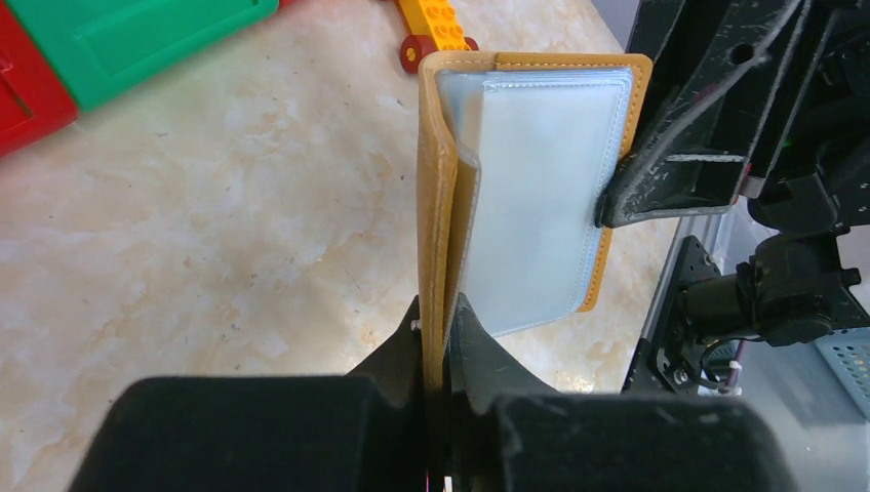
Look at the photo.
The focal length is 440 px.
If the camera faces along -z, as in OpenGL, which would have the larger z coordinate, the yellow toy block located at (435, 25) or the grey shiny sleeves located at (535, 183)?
the grey shiny sleeves
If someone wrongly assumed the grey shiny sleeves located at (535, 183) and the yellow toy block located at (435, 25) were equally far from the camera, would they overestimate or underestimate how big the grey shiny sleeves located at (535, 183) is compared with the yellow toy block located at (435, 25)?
overestimate
